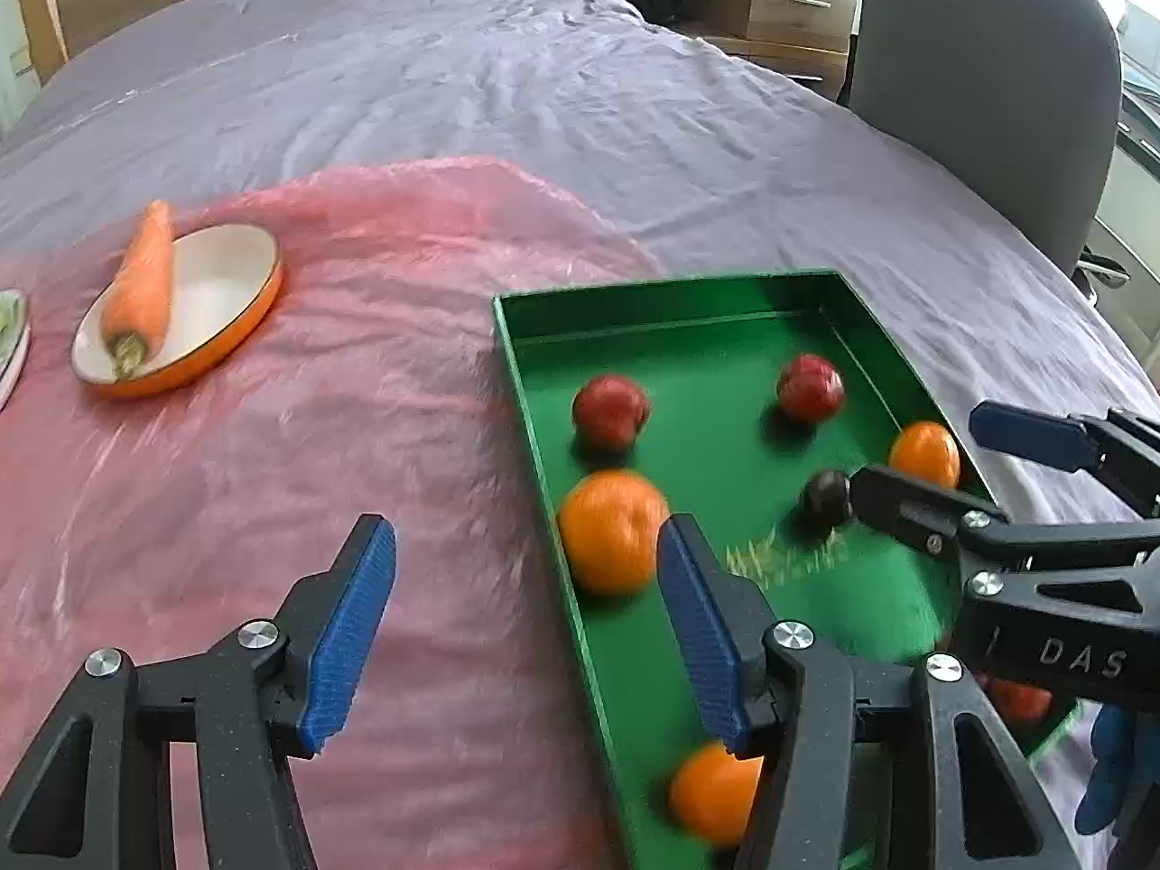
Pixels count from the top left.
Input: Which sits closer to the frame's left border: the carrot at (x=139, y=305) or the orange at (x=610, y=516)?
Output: The carrot.
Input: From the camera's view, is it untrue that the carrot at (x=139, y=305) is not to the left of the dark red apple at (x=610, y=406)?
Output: Yes.
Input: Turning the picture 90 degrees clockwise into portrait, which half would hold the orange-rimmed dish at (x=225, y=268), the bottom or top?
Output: Top.
